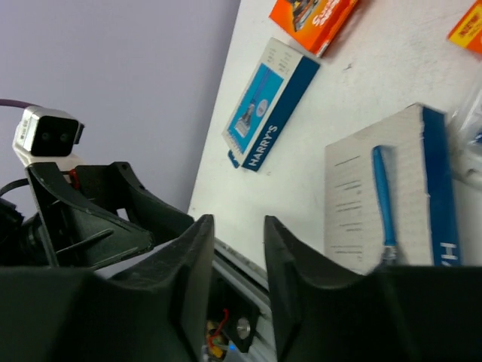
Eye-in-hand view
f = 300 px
(1) From the camera's view, to sweep the orange pack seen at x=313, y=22 away from the gripper, do you sweep to the right?
Solution: yes
(2) To get closer to the orange pack, which way should the gripper slide sideways in the camera's view, left or right?
Solution: right
